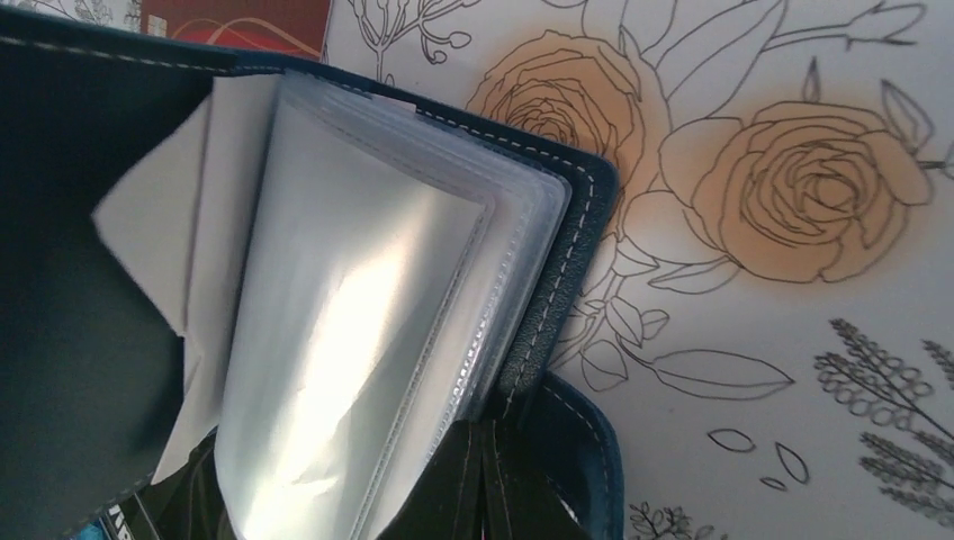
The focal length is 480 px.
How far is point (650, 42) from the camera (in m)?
0.078
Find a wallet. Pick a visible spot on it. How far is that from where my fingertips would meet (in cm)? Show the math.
Where the fingertips would meet: at (488, 446), depth ≈ 9.5 cm
Wallet: at (482, 188), depth ≈ 8.4 cm
Ahead = object depth - fingertip depth = 8.4 - 9.5 = -1.1 cm
Right of the fingertips ≈ -0.1 cm
Down from the fingertips ≈ -4.9 cm
Total distance = √(ahead² + right² + down²) = √((-1.1)² + (-0.1)² + (-4.9)²) = 5.0 cm
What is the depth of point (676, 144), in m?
0.078
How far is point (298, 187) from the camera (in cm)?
9.7
